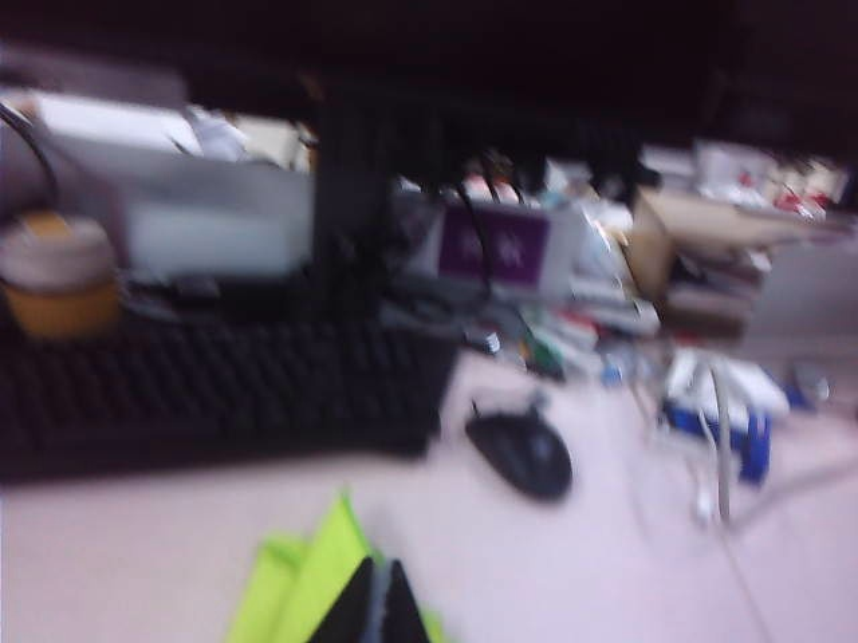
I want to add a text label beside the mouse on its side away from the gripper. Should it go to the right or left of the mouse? right
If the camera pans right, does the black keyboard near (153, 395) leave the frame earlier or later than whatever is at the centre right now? earlier
